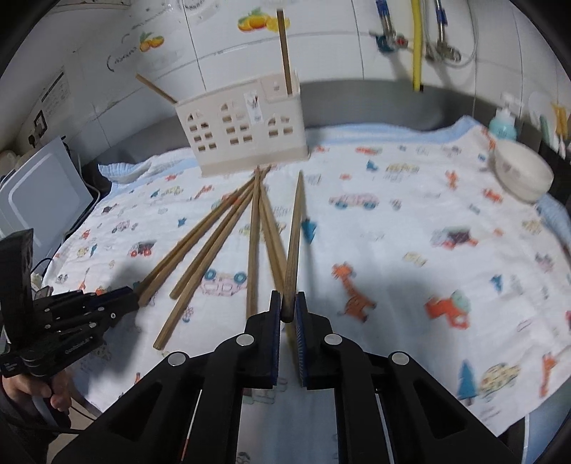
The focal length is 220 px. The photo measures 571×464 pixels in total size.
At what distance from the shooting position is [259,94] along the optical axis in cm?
24.9

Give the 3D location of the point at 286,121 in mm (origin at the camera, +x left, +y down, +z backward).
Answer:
(-2, -175, -282)

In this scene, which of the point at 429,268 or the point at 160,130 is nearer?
the point at 429,268

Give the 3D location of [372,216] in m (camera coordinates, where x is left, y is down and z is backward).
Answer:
(-0.092, -0.028, -0.216)

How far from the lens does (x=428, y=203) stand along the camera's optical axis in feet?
0.71

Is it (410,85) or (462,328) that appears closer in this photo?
(462,328)

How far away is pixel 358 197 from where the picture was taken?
242mm

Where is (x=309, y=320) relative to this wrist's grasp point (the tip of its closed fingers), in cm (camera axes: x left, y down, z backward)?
(-1.0, -0.1, 3.4)

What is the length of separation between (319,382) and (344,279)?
0.11 meters

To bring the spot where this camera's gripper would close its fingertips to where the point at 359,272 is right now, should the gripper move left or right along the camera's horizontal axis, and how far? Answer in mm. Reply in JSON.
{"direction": "right", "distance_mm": 60}

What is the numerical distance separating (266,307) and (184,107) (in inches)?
12.10

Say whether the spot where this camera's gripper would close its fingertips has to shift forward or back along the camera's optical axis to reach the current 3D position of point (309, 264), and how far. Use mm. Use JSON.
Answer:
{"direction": "forward", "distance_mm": 60}

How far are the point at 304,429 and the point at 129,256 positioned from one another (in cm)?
28.6

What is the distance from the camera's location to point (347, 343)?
77mm

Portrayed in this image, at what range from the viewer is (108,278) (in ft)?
0.73

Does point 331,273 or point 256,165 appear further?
point 256,165

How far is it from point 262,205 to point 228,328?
147 mm

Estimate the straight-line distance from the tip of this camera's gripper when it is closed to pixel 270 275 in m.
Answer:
0.06

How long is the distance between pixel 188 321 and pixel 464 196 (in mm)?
346

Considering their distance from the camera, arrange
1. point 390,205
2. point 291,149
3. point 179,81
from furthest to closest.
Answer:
point 179,81, point 291,149, point 390,205

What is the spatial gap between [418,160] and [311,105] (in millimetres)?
231

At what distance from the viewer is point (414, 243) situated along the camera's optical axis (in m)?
0.18

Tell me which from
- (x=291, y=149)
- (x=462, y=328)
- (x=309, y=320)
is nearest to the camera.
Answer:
(x=309, y=320)

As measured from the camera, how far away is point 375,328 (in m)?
0.14

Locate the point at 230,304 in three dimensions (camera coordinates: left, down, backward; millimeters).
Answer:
(46, 52, -176)

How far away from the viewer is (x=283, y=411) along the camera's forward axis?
0.360ft

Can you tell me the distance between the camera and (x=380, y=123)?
388 millimetres
